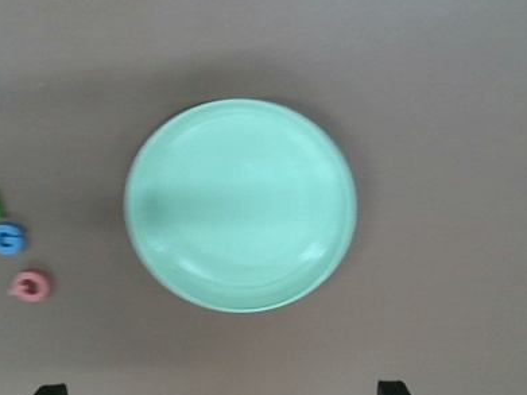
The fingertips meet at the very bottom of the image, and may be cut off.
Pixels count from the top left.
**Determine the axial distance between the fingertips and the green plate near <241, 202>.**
12.5in

